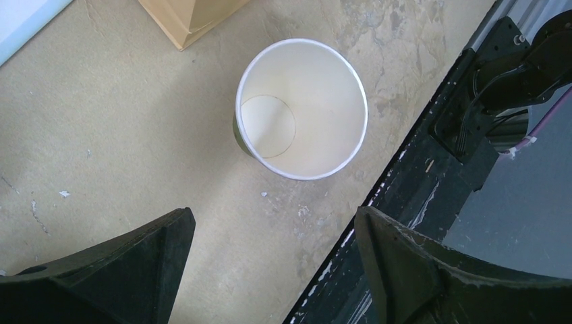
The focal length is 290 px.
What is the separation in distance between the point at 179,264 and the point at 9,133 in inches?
7.79

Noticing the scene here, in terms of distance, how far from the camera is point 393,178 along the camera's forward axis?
13.11 inches

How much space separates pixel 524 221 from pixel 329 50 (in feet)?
1.312

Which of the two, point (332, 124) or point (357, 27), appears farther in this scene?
point (357, 27)

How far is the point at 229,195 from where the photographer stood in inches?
10.81

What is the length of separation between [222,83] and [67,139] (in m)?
0.135

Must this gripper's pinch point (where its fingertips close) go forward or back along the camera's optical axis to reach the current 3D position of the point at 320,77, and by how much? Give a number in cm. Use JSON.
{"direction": "forward", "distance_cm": 6.6}

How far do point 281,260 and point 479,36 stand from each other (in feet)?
1.238

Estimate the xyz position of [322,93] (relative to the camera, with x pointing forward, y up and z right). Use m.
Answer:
(0.229, 0.056, 0.026)

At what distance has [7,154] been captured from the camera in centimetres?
21.8

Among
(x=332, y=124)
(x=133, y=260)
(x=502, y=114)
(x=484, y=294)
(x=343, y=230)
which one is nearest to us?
(x=484, y=294)

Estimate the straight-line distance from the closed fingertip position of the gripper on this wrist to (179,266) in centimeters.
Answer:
5.0

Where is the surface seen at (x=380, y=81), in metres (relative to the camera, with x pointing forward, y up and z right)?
(0.328, 0.095, 0.102)

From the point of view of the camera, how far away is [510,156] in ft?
1.278

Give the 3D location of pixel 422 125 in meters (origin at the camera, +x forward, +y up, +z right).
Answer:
(0.345, 0.047, 0.158)

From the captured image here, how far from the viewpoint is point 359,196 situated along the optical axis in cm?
32.2

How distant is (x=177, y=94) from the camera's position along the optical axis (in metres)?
0.257

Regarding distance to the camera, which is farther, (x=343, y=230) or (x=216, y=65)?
(x=343, y=230)

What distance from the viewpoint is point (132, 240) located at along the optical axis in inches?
3.81

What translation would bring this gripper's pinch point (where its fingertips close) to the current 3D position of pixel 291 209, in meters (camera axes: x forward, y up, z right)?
(0.147, -0.021, 0.009)

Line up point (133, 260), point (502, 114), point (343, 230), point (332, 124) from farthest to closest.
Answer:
point (502, 114), point (343, 230), point (332, 124), point (133, 260)

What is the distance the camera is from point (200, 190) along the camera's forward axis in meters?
0.265

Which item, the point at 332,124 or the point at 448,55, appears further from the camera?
the point at 448,55

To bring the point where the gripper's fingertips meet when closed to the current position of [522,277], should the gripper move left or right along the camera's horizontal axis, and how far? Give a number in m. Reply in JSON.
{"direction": "right", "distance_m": 0.056}

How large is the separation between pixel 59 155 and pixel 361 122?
0.236m

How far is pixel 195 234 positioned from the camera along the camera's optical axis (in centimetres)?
26.5

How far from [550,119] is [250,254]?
0.462 metres
